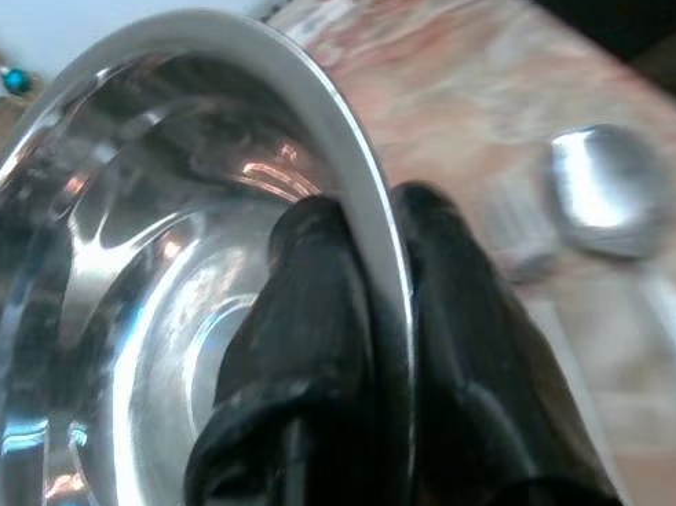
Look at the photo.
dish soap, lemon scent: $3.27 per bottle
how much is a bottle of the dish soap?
$3.27
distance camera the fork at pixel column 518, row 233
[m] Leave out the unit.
0.234
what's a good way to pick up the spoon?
grip it across the middle of its handle and lift it gently so it doesn't twist.
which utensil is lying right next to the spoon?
a fork
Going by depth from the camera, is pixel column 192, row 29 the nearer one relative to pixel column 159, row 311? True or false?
true
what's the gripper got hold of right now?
it's pinching the rim of a shiny metal bowl.
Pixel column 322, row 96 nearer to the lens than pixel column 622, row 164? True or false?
true
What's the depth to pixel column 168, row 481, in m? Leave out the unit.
0.147
